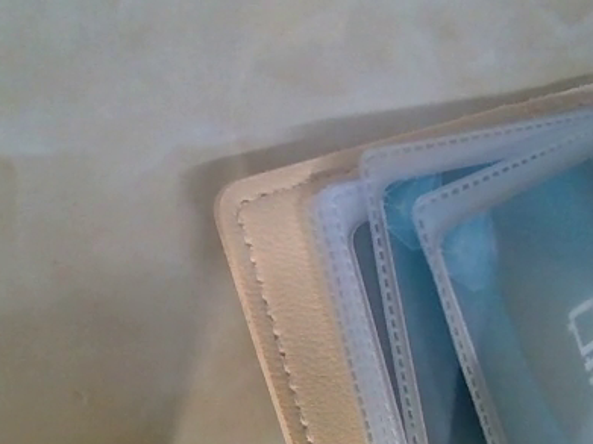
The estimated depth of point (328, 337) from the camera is 9.8 centimetres.
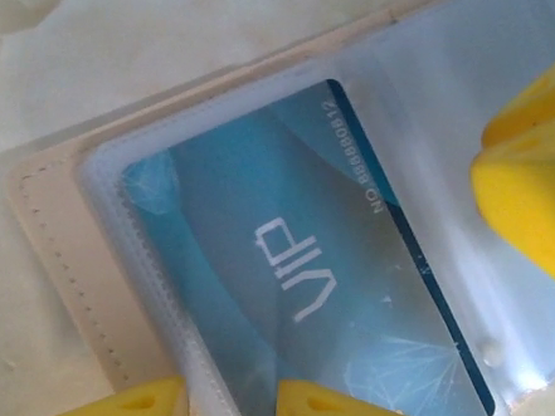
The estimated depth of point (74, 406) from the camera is 9.3 centimetres.
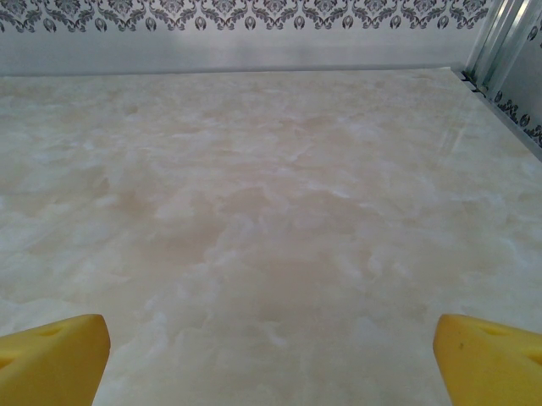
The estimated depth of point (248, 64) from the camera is 43.4 centimetres.
